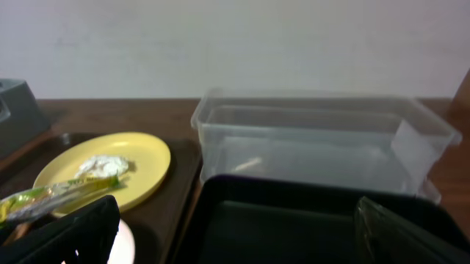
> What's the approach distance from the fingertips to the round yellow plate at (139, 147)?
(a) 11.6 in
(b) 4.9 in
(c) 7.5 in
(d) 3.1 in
a
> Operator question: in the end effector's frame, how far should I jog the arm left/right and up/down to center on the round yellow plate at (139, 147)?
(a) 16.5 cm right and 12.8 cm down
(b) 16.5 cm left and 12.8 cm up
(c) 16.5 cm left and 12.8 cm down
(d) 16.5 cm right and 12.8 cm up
c
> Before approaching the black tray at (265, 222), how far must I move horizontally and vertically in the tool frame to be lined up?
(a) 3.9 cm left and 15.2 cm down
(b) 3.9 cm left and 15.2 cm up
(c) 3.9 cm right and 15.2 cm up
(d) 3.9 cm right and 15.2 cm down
d
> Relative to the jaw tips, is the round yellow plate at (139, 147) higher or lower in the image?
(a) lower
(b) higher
b
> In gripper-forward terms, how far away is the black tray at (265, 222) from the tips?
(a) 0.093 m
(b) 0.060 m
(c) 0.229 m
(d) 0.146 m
d
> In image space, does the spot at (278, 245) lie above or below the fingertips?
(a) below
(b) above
a
